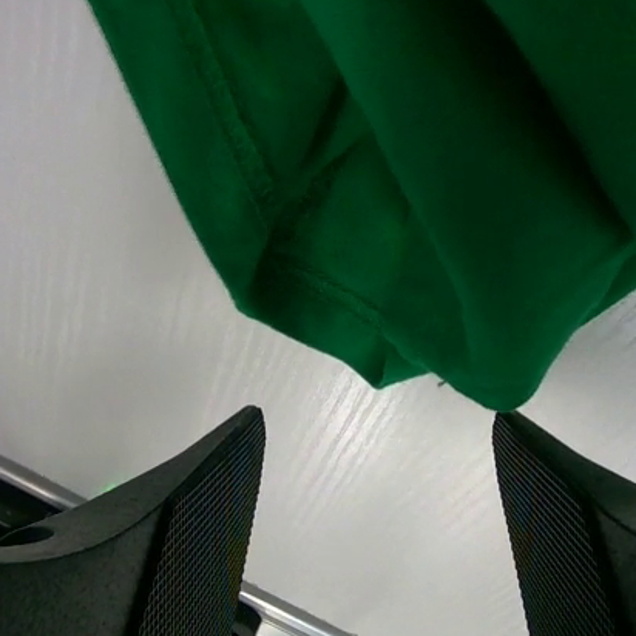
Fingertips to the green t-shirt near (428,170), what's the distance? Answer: The gap is 7.1 centimetres.
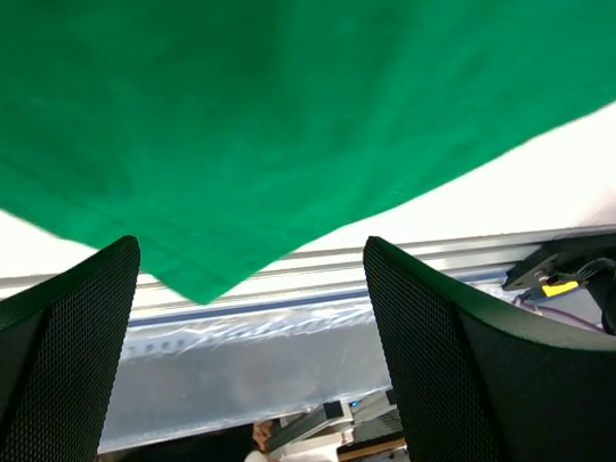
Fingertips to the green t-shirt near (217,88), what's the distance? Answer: The gap is 5.3 centimetres.
